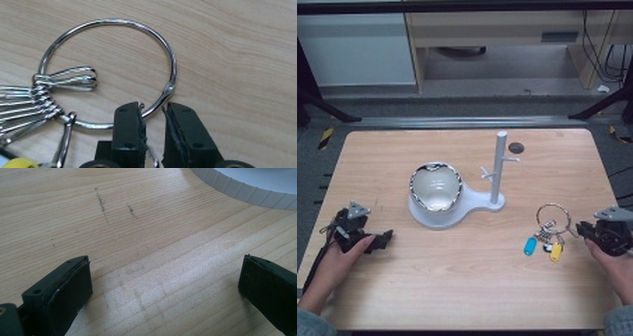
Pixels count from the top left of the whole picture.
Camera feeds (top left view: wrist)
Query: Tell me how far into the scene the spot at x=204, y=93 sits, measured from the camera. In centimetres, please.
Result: I'd say 17.1 cm.
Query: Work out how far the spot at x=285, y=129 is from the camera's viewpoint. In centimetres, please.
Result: Somewhere near 16.1 cm.
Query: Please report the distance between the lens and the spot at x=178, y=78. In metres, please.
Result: Roughly 0.176 m.
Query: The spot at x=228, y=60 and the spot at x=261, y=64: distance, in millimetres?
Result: About 21 mm.
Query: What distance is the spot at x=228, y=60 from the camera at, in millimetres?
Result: It's 187 mm away.
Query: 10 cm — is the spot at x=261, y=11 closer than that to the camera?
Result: nope
